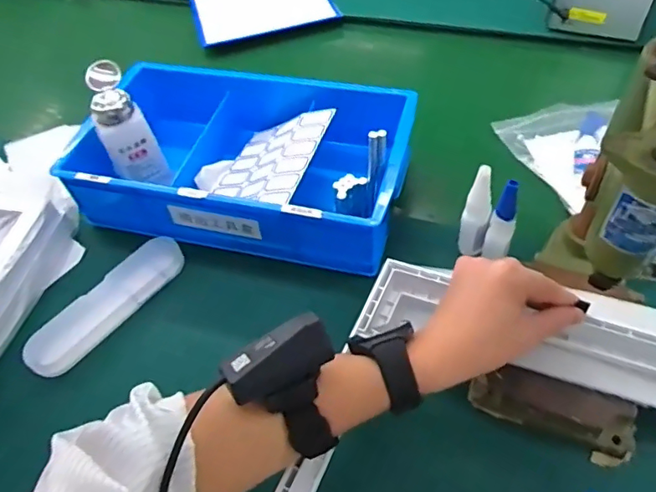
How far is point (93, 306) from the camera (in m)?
0.529
